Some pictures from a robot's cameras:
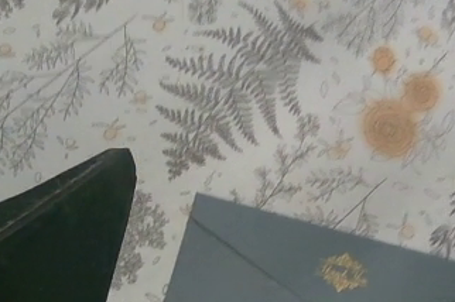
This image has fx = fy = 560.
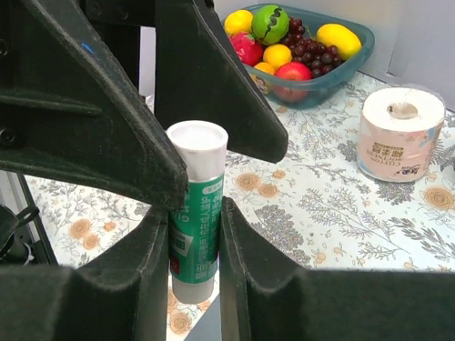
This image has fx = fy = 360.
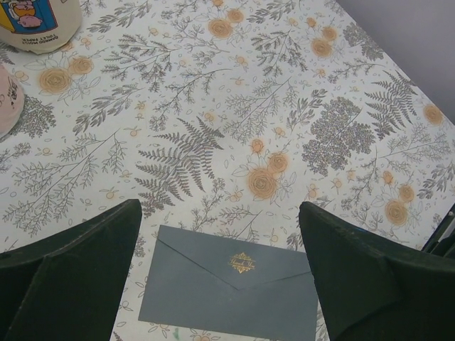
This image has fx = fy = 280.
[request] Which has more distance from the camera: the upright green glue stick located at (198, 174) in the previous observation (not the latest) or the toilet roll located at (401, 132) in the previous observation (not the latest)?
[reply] the toilet roll
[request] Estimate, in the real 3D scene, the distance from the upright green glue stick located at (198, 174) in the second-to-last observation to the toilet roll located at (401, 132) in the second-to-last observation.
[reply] 467 millimeters
